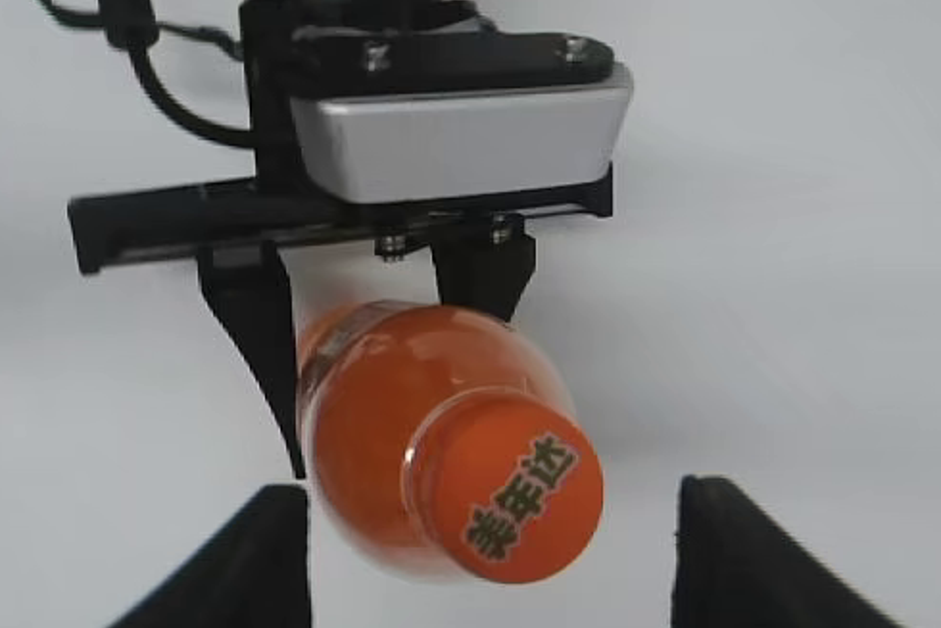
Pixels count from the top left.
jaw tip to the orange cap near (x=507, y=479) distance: 30 millimeters
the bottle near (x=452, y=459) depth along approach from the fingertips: 30 millimeters
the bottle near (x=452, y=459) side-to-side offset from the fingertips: 7 millimeters to the left
